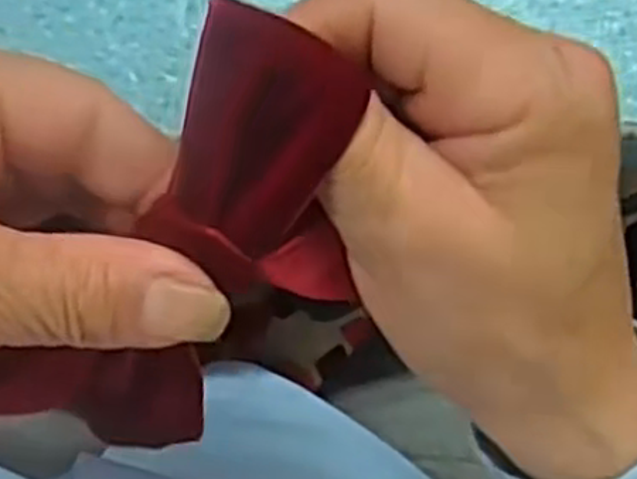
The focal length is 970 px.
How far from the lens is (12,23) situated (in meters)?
0.28

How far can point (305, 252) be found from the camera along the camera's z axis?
207mm

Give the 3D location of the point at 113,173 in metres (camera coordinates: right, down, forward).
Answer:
(-0.043, -0.014, 0.198)

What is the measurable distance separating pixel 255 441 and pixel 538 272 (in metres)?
0.25

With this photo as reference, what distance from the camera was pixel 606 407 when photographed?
0.21 meters

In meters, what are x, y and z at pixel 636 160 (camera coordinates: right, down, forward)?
(0.102, -0.026, 0.323)

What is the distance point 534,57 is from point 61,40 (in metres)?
0.15

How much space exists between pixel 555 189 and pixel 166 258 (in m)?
0.08

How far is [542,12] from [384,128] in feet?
0.46

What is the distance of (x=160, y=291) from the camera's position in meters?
0.19

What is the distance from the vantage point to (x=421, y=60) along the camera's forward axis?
0.624 feet

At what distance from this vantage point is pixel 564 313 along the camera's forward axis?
196mm

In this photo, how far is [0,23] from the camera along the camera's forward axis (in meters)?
0.28

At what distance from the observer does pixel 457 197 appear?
191 mm

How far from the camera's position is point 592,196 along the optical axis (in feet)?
0.63

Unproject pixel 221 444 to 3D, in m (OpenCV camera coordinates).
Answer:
(-0.040, 0.084, 0.402)
